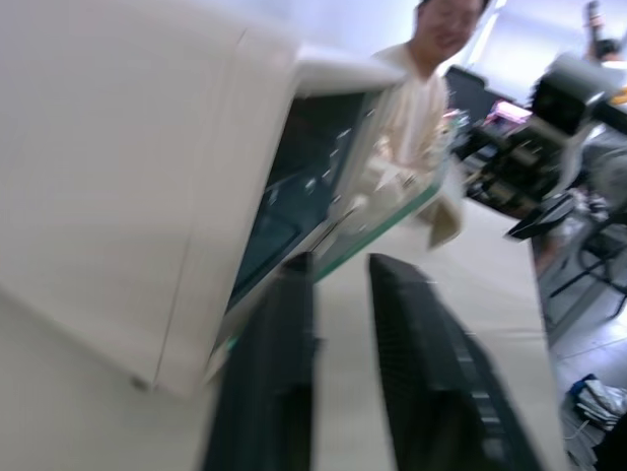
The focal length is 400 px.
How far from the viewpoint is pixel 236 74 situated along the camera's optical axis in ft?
0.40

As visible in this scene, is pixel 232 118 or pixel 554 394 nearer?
pixel 232 118

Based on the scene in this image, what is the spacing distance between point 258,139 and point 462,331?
0.09 meters

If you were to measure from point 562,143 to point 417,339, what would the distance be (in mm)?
311

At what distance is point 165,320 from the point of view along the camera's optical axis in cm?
15.8

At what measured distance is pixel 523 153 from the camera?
1.059 feet

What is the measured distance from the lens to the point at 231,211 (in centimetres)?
13.5

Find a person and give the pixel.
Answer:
(414, 106)

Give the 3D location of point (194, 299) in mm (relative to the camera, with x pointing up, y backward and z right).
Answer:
(-25, -151, -45)

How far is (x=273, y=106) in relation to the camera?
0.403ft

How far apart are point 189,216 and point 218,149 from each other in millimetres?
26

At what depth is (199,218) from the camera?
0.14 meters

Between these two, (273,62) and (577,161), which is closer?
(273,62)

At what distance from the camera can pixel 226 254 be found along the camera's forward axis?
142 mm

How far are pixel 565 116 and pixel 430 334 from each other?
0.30 meters

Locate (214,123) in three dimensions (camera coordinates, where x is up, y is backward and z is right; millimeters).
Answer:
(35, -126, -31)

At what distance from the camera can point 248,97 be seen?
0.12m
